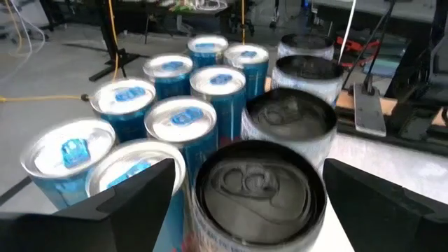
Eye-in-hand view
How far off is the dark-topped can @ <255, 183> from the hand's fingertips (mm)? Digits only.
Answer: 16
